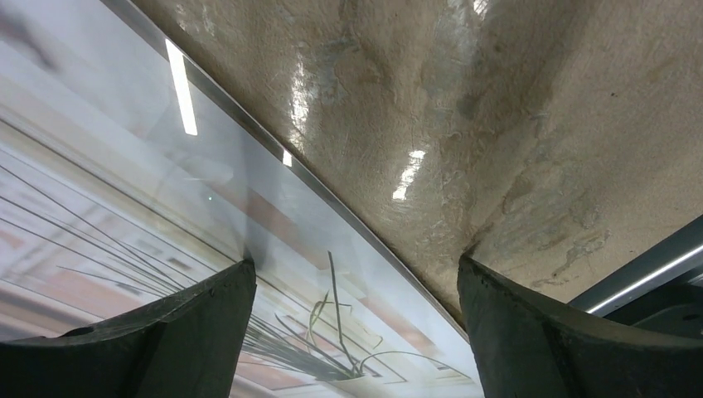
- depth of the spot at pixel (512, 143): 10.3 centimetres
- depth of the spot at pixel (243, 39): 8.3 centimetres
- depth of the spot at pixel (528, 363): 8.5 centimetres
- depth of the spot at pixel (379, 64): 8.7 centimetres
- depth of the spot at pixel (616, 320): 17.5 centimetres
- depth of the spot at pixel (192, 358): 9.2 centimetres
